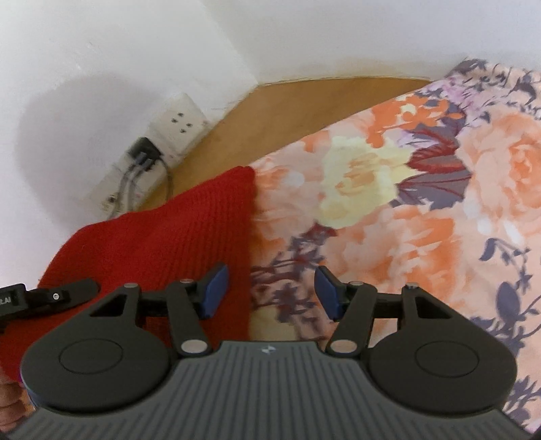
The depth of the point at x=426, y=214 is 0.16 m.
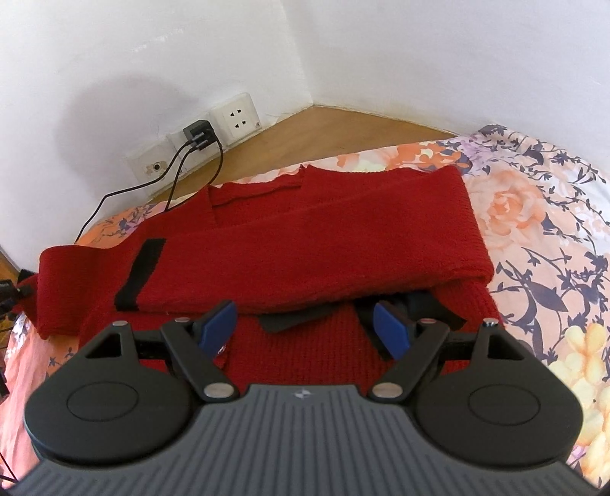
The depth of the point at x=89, y=71 is 0.32 m.
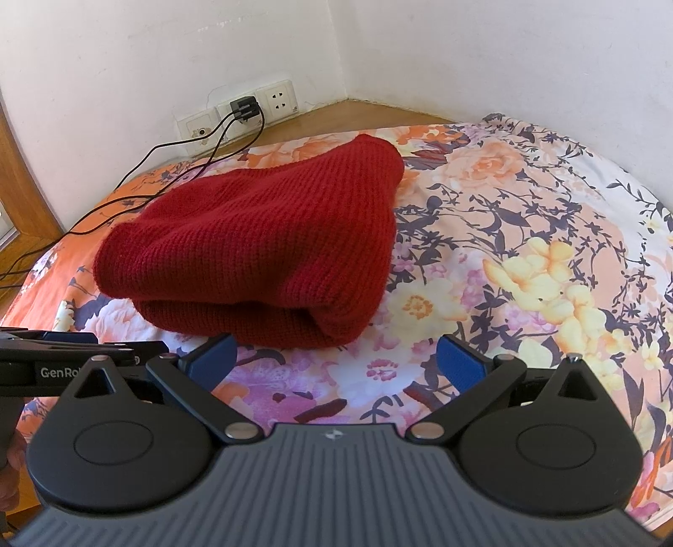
The depth of the point at x=280, y=362 is 0.22 m.
